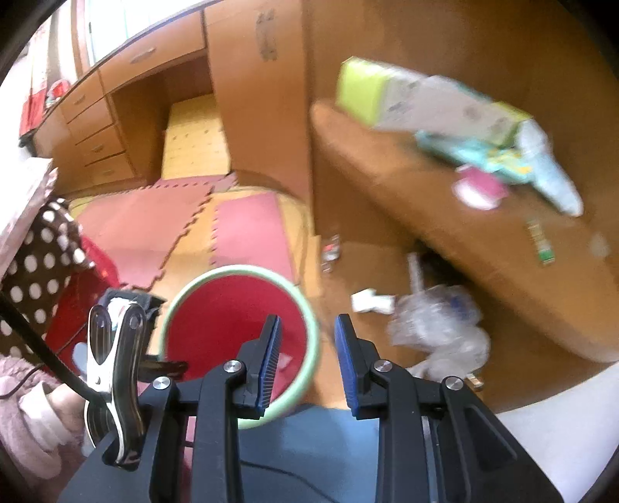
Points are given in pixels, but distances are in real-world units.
Operator: Distance, point 441,294 to point 342,211?
Robot: ~28.1 cm
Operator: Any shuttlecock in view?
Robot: no
Operator: Need depth of point 424,163 from the camera.
Robot: ~18.9 cm
Operator: Judge whether the green-and-white box lies more than 30 cm away from the camera.
Robot: no
